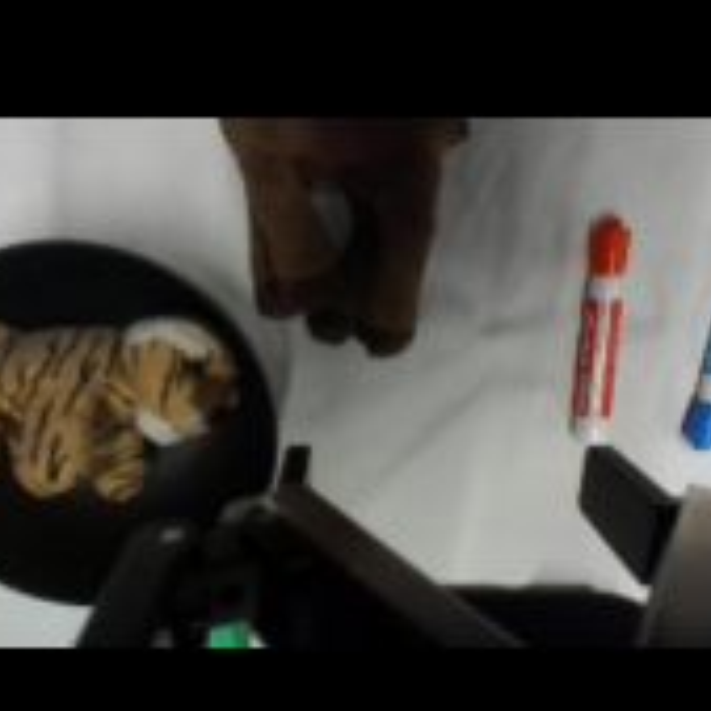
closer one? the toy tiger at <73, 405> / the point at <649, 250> The toy tiger at <73, 405>.
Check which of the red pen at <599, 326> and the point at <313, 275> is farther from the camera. The red pen at <599, 326>.
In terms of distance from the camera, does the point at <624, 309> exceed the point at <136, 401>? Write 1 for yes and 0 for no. 1
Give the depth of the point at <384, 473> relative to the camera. About 303 mm.
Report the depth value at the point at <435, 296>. About 286 mm.
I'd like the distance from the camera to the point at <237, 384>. About 255 mm.
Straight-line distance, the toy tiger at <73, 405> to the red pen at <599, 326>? About 271 mm.
